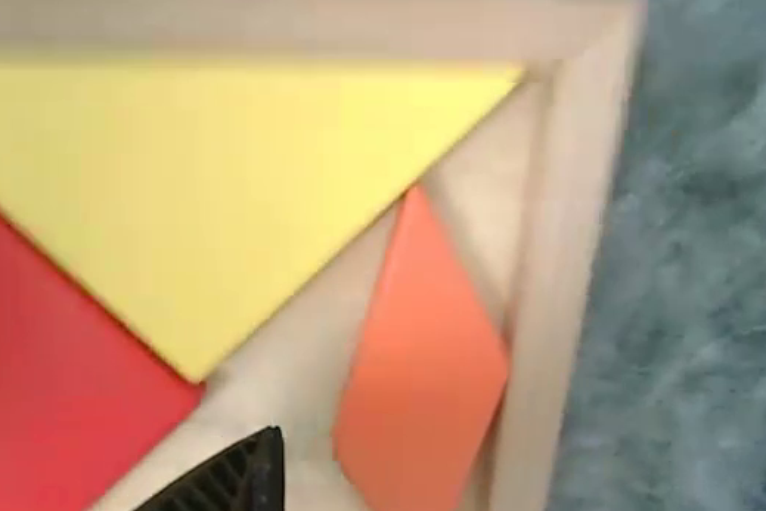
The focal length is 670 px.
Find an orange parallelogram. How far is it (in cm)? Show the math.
Location: (419, 400)
Endpoints: (351, 363), (500, 407)
Size in pixels = √((500 - 351)² + (407 - 363)²) = 155 px
True size ≈ 2.8 cm
Distance = focal length × true size / size in pixels = 670 × 2.8 / 155 = 12.1 cm
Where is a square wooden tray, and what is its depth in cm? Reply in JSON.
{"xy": [573, 269], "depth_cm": 11.2}
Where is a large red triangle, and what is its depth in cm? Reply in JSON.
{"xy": [9, 389], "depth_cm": 12.3}
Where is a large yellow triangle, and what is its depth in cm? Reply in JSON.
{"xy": [183, 179], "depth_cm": 10.9}
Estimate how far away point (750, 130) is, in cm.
10.8
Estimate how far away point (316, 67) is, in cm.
10.2
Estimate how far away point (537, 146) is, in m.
0.107
